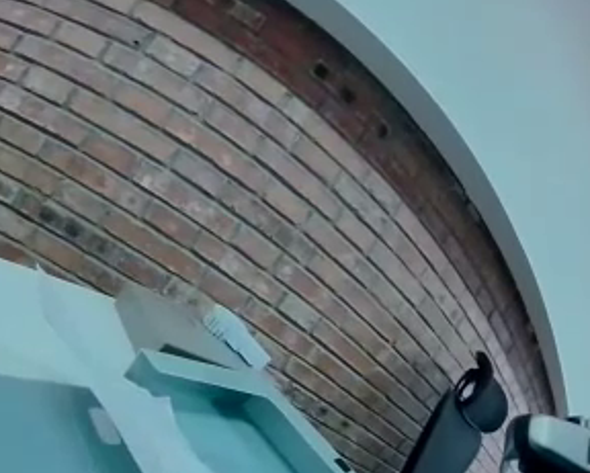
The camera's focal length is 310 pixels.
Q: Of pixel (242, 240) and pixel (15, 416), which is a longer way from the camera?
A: pixel (242, 240)
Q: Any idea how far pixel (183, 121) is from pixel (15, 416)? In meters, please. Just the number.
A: 0.606
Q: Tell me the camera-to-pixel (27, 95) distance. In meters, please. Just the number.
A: 0.476
